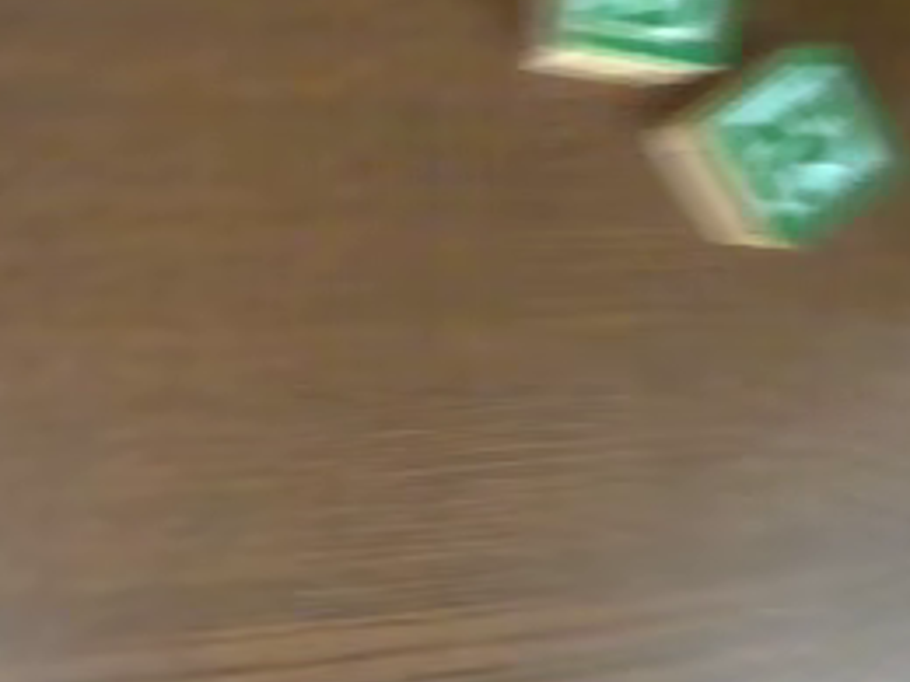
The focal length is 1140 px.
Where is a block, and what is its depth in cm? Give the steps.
Position in the image: (778, 155)
Edges: (735, 83), (830, 229)
Apparent size = sqrt((830 - 735)^2 + (229 - 83)^2) = 174 px
Physical size ≈ 3.4 cm
Depth = focal length * physical size / apparent size = 1140 * 3.4 / 174 = 22.3 cm
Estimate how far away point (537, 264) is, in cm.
24.7
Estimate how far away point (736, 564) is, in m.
0.26
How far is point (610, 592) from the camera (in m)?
0.26
